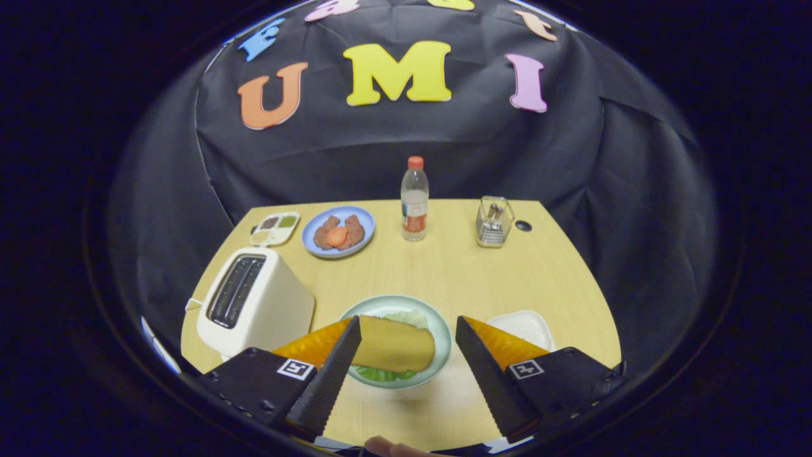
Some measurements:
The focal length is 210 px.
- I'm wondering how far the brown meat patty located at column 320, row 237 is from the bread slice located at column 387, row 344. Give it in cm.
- 37.1 centimeters
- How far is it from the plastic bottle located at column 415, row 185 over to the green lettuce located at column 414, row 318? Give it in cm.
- 30.1 centimeters
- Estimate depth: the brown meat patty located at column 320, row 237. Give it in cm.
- 50.7 centimeters
